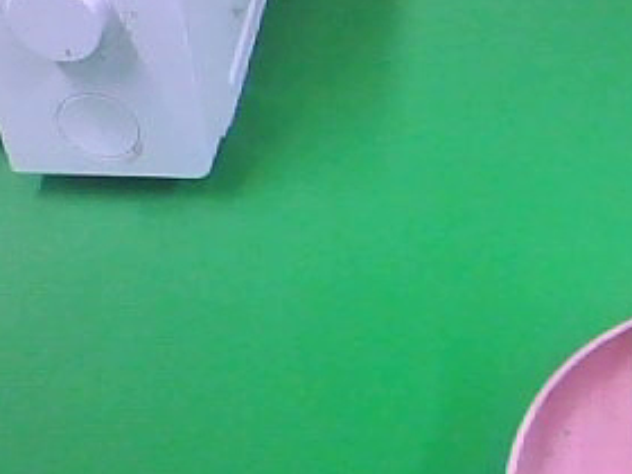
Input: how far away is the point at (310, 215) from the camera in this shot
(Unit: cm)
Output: 52
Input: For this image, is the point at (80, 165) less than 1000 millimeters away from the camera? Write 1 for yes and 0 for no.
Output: 1
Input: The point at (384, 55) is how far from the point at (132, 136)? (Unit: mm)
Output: 161
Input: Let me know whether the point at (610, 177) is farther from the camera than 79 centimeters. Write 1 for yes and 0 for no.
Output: 0
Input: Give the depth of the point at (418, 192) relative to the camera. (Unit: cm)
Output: 53
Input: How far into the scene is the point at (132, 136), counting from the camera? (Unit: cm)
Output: 51
